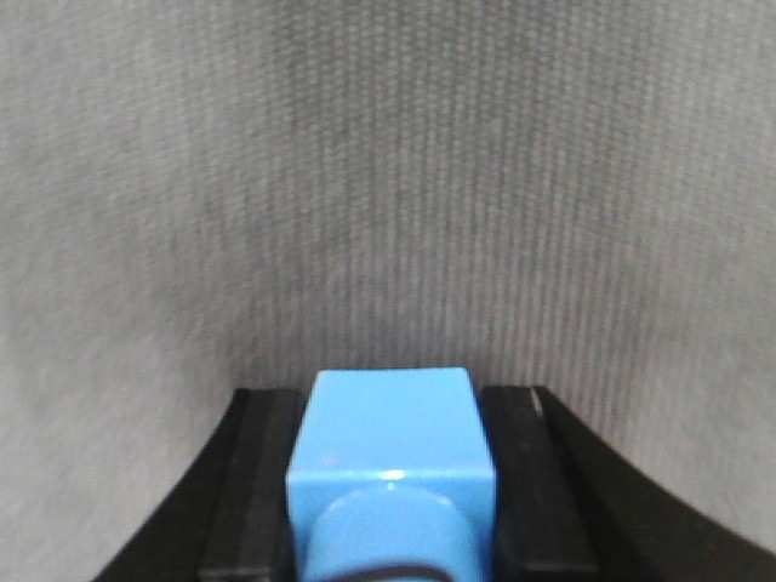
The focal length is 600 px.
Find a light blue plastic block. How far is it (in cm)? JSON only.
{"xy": [392, 475], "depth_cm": 8.1}
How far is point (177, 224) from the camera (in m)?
0.107
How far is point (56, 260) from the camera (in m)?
0.107
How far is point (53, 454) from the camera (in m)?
0.118
